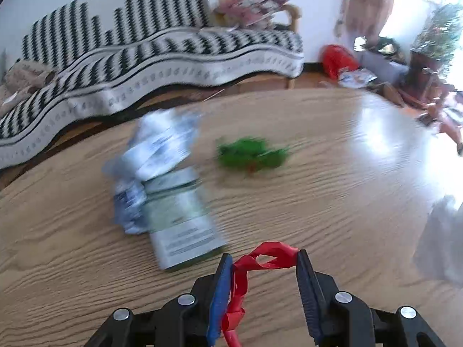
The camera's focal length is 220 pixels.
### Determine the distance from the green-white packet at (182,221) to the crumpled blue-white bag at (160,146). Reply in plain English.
The crumpled blue-white bag at (160,146) lies at a distance from the green-white packet of about 74 millimetres.

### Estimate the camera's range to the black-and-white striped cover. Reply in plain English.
The camera is separated from the black-and-white striped cover by 577 millimetres.

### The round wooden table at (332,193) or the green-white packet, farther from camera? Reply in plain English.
Depth comparison of the round wooden table and the green-white packet: the farther is the round wooden table.

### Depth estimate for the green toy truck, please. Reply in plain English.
The camera is separated from the green toy truck by 220 millimetres.

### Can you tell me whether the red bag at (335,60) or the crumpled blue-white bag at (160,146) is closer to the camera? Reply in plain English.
Between the red bag at (335,60) and the crumpled blue-white bag at (160,146), the one closer to the camera is the crumpled blue-white bag.

